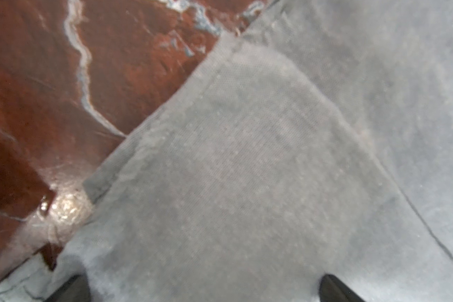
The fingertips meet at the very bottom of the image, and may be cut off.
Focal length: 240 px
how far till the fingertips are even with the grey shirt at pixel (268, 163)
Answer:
1.6 cm
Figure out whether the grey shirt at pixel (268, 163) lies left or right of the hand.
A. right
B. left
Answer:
A
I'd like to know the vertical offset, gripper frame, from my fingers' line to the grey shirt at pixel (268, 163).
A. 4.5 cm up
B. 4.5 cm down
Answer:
A
